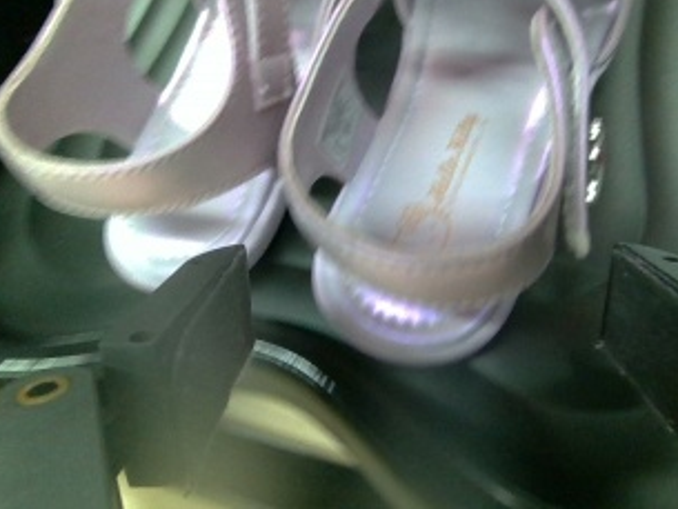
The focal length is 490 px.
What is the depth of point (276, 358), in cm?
13.0
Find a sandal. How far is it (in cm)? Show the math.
Position in the image: (190, 201)
Edge pixels: (4, 86), (274, 140)
Size in pixels = sqrt((274 - 4)^2 + (140 - 86)^2) = 275 px
Physical size ≈ 6.0 cm
Depth = focal length * physical size / size in pixels = 490 * 6.0 / 275 = 10.7 cm
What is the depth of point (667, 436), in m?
0.112
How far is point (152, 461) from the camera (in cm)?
6.6
